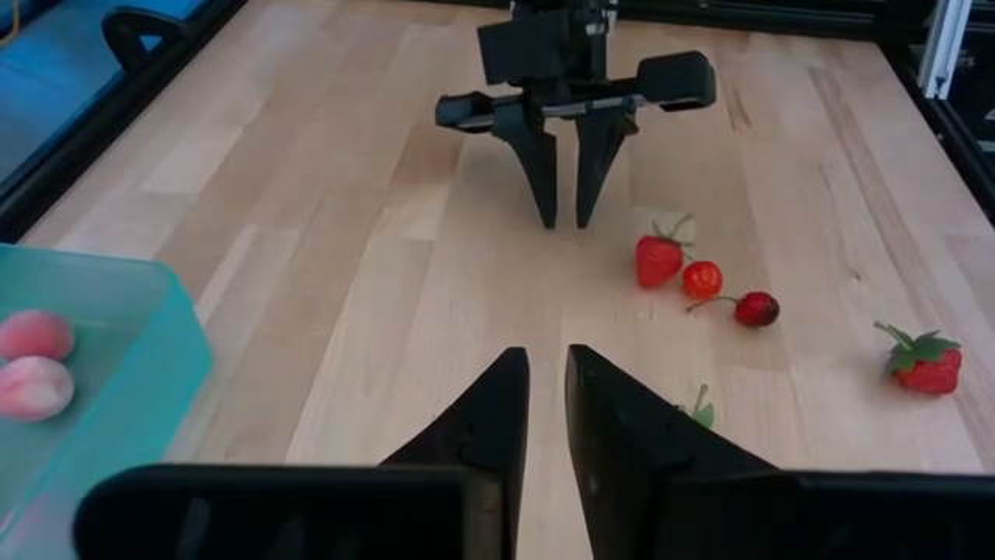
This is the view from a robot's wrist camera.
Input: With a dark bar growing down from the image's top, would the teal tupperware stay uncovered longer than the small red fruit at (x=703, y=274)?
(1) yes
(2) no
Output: (1)
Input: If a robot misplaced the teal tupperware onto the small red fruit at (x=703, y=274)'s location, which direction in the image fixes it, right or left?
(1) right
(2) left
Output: (2)
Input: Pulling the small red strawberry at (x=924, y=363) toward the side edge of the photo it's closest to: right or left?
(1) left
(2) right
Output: (2)
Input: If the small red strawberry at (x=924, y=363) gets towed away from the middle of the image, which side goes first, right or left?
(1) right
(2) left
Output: (1)
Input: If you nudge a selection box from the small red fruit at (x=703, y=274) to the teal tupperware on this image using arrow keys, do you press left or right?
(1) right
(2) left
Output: (2)
